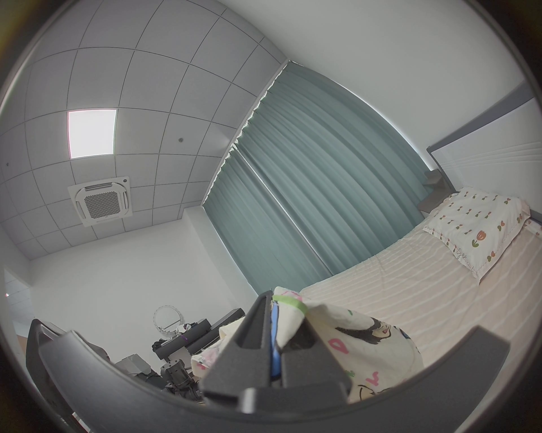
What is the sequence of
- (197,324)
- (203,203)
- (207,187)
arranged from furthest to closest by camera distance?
(203,203) > (207,187) > (197,324)

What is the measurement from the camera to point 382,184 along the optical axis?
128.8 centimetres

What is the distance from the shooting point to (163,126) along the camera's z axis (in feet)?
4.465

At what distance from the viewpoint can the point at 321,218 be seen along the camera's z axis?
1.756 meters

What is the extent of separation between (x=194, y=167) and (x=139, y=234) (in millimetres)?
1859

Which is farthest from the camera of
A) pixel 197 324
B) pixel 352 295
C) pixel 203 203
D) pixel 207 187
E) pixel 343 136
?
pixel 203 203

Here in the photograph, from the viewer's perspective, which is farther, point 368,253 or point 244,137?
point 244,137

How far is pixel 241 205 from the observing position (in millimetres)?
2532

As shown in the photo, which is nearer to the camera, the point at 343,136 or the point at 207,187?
the point at 343,136

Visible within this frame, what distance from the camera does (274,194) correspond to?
207.6 cm

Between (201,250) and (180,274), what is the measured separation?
0.646m

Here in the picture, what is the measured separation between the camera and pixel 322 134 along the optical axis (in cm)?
153.1

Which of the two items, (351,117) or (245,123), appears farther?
(245,123)

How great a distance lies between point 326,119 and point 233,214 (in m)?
2.143

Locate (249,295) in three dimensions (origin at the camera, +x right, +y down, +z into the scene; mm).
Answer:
(-424, 1573, 2676)

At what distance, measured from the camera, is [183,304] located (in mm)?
2161

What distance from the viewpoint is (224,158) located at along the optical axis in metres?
2.533

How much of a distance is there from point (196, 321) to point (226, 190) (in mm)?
2511

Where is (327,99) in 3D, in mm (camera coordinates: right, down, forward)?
(677, -1381, 1376)

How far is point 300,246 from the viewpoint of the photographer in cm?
200.7

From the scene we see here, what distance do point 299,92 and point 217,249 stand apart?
3067 mm

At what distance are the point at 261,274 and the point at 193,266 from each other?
143.1 cm

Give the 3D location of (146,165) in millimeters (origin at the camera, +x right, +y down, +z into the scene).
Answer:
(-1749, -716, 1599)
